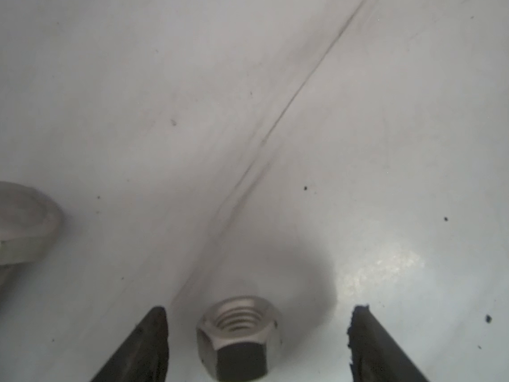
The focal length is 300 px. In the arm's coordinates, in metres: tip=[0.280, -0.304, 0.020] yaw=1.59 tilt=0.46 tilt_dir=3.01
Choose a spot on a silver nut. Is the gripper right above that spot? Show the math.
Silver nut: pixel (239, 341)
Going straight down, the gripper lands at: (257, 328)
Error right in the image ≈ -0.006 m
Error up in the image ≈ 0.002 m
Image right, in the arm's axes = (cos(yaw), sin(yaw)) = (cos(1.59), sin(1.59)) = (-0.019, 1.000)
Image up, in the arm's axes = (-sin(yaw), cos(yaw)) = (-1.000, -0.019)
Move = error right · image right + error up · image up = -0.006 · (-0.019, 1.000) + 0.002 · (-1.000, -0.019) = (-0.002, -0.006) m
Goal = tip + move = (0.280, -0.304) + (-0.002, -0.006) = (0.278, -0.310) m
Distance to move = √((-0.002)² + (-0.006)²) = 0.006 m
Lined up (within 0.02 m)? 0.006 < 0.02, so yes
